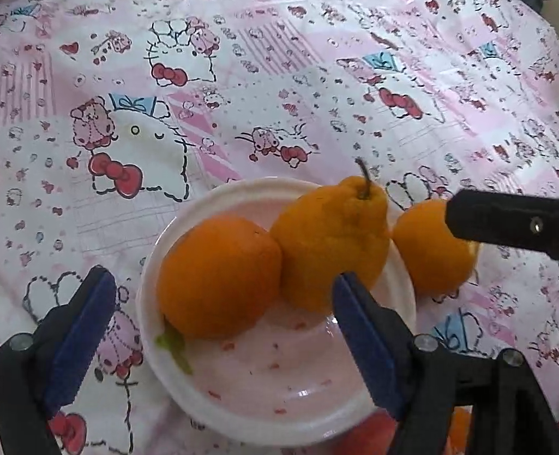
Say whether the spot at pixel (157, 185) sits closer to the lens than the spot at pixel (208, 441) does. No.
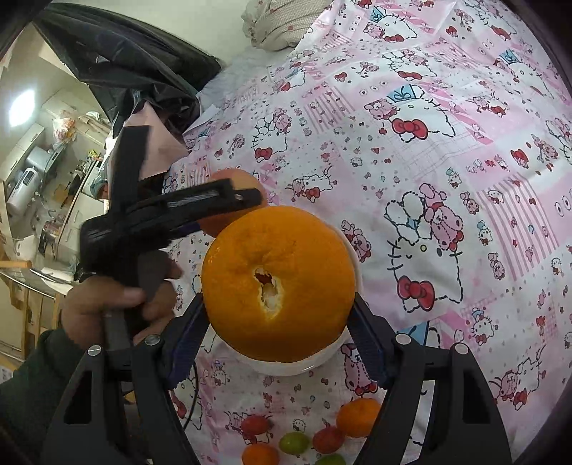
Say whether the spot at pixel (384, 186) sits closer to the lens than the spot at pixel (307, 67) does. Yes.
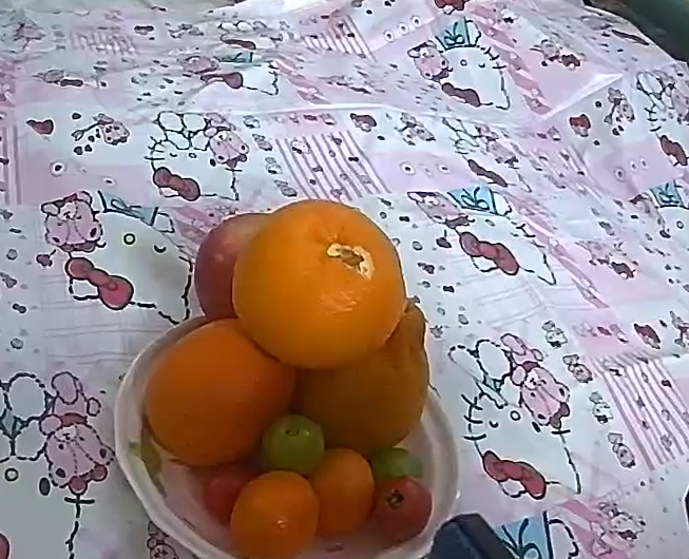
Say whether the spot at pixel (665, 497) sits closer to the lens than the spot at pixel (591, 141) does. Yes.
